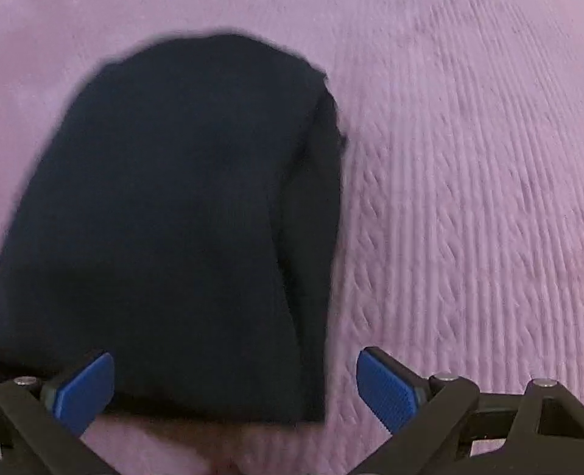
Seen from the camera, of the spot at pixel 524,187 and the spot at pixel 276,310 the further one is the spot at pixel 524,187.
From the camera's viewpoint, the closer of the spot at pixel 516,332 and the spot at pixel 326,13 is the spot at pixel 516,332.
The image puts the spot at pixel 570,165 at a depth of 38.6 centimetres.
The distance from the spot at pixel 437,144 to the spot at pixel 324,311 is 21.9 centimetres.
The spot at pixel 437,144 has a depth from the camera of 40.3 centimetres.
